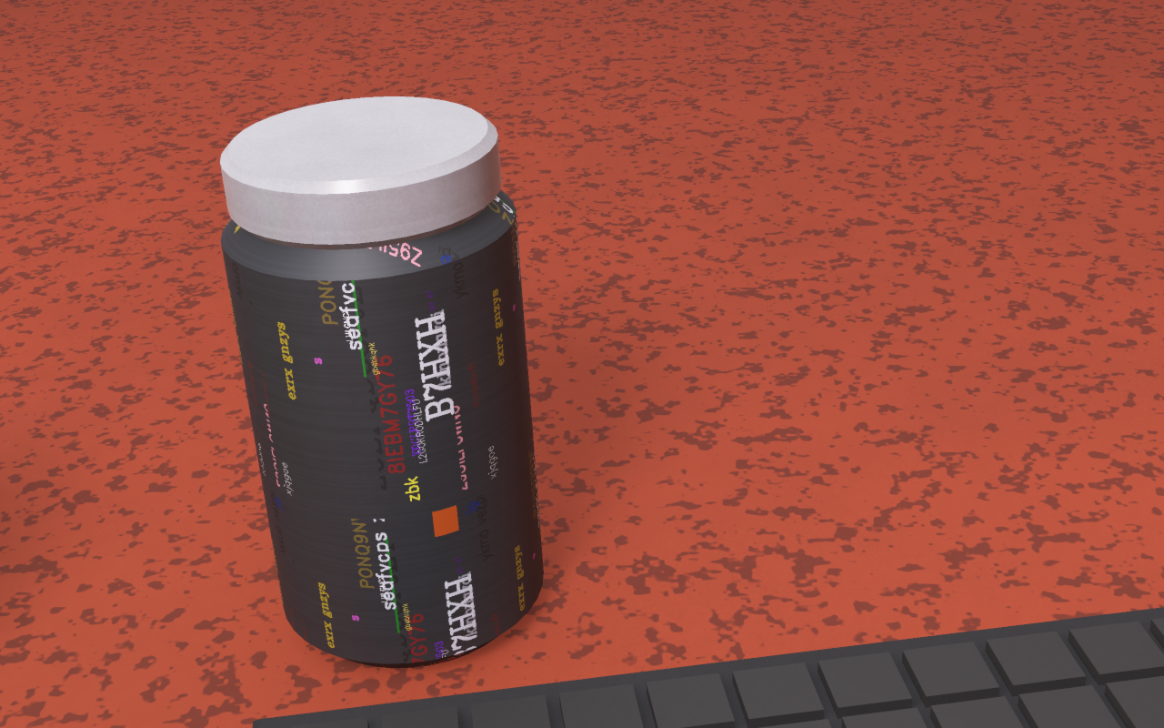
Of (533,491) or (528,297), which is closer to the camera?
(533,491)

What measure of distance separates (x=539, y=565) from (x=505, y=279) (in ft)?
0.266

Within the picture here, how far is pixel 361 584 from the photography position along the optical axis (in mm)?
354

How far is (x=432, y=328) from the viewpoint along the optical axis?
1.076 feet

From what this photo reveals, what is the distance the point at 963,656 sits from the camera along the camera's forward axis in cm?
33.7

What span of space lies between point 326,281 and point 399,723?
0.094 m

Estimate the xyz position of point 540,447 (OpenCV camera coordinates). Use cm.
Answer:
(-1.2, 2.5, 46.2)

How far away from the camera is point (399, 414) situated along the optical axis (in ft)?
1.095

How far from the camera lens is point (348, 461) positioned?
1.112 ft

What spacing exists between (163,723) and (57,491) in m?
0.121

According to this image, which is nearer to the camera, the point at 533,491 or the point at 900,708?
the point at 900,708

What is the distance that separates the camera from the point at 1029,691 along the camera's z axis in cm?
32.9

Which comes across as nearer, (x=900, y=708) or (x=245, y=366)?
(x=900, y=708)

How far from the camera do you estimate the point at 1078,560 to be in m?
0.396

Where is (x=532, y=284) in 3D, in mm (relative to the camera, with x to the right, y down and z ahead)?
(-18, -29, 569)

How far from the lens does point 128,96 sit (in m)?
0.813

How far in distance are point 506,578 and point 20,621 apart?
130mm

